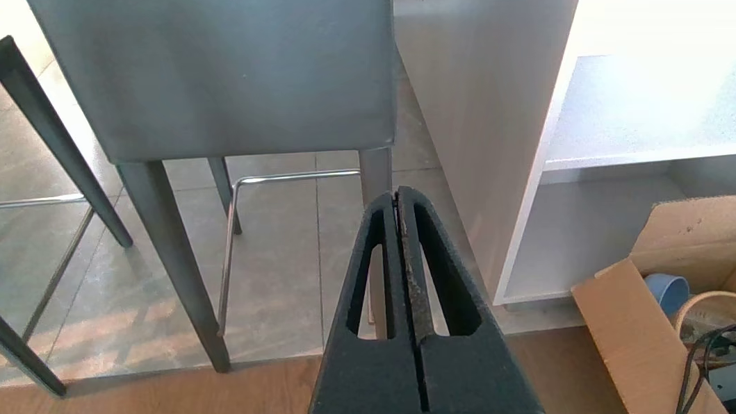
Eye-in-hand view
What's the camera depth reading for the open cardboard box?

718 mm

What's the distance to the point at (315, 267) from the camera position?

1101 mm

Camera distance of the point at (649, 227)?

767 mm

